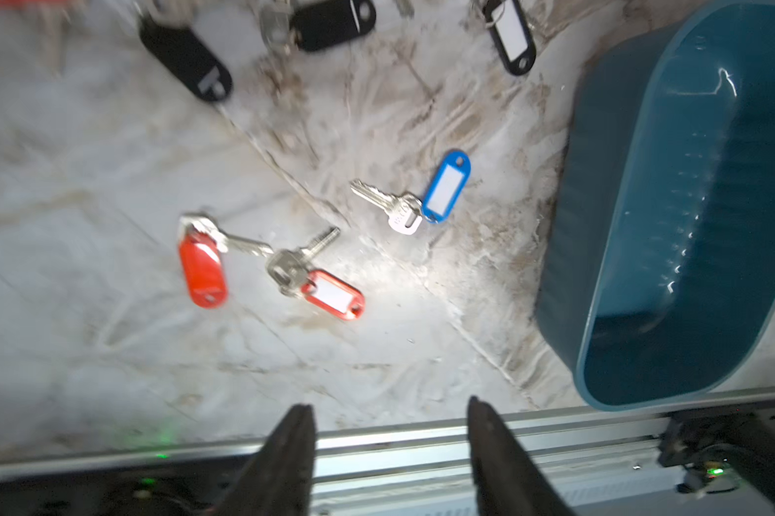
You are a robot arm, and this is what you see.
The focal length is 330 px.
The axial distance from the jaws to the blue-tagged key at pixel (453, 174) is 15 cm.
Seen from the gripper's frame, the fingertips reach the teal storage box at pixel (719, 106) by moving 24 cm to the right, 5 cm up and 20 cm forward.
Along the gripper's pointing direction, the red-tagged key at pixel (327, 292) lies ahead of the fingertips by 12 cm.
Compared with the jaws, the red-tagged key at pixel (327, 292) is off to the left.
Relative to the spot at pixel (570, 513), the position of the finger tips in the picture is higher.
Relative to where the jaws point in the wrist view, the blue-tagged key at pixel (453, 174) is 2 cm up.
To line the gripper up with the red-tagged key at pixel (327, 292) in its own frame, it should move 5 cm to the left and 5 cm down.
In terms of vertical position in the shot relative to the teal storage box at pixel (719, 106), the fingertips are further down.
